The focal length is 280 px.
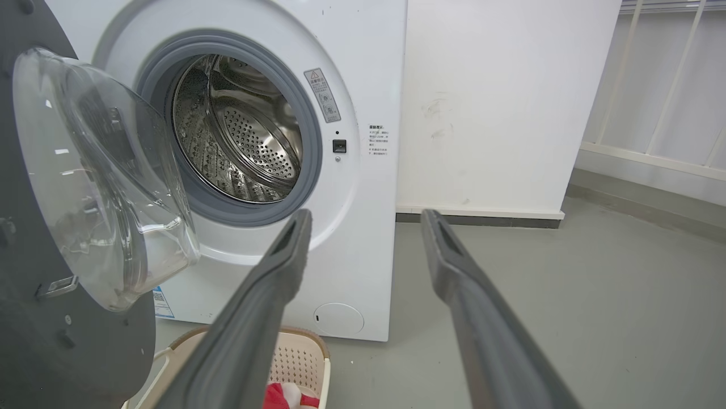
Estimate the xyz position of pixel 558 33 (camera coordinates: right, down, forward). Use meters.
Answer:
(0.599, -0.507, 0.819)

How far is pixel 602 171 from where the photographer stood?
1.384 m

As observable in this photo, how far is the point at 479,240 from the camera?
104.2 centimetres

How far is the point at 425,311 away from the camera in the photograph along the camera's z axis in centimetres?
75.3

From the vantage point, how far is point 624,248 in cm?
97.6

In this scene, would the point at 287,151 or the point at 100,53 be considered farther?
the point at 287,151

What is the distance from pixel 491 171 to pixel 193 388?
1.112 meters

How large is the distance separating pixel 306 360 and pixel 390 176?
0.393 m

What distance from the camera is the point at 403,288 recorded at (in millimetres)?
832

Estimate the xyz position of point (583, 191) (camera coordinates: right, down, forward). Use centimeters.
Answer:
(108.7, -5.1, 133.0)

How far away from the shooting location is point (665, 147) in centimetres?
114.7

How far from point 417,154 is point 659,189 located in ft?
3.994

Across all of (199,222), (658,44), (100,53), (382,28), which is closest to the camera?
(382,28)

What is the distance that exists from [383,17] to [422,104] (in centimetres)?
63.0

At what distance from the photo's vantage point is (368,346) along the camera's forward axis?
662mm

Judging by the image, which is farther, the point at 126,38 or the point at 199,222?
the point at 199,222

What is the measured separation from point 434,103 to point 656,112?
1.038 m

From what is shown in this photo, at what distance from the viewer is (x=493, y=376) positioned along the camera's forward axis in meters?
0.058

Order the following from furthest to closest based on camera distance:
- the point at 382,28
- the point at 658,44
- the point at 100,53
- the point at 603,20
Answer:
1. the point at 658,44
2. the point at 603,20
3. the point at 100,53
4. the point at 382,28

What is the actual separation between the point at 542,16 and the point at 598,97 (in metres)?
0.728

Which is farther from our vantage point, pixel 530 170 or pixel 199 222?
pixel 530 170

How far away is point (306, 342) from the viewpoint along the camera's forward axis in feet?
1.736

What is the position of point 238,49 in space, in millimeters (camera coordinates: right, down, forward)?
(-179, -224, 408)
